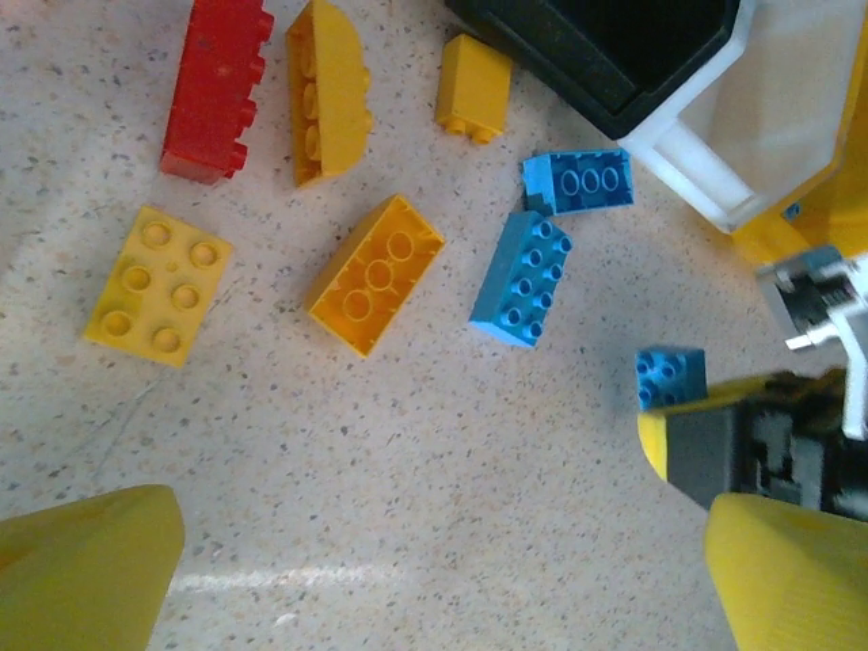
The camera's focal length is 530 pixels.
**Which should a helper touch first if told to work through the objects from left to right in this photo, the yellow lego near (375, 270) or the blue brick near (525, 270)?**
The yellow lego.

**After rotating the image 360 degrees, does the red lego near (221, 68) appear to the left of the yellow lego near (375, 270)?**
Yes.

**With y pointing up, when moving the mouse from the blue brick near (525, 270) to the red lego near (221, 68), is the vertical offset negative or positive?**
Positive.

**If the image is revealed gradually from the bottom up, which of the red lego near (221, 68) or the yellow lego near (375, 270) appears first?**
The yellow lego.

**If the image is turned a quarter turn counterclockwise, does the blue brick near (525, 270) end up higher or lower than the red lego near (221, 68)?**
Higher.

